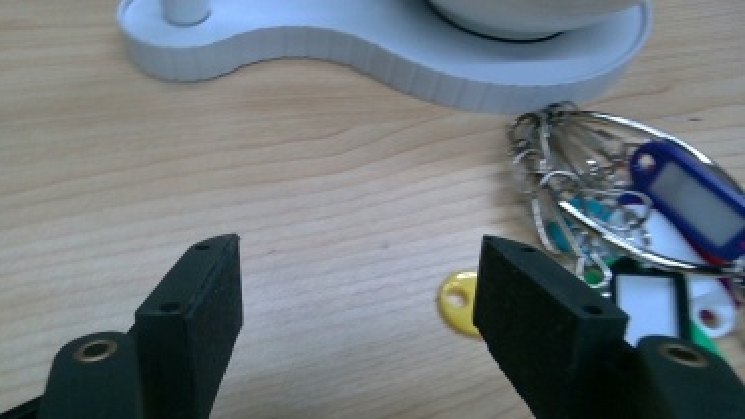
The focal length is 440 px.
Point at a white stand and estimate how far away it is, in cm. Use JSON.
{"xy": [387, 37], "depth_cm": 18.7}
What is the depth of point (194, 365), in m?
0.070
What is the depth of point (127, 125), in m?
0.173
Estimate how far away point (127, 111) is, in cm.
17.7
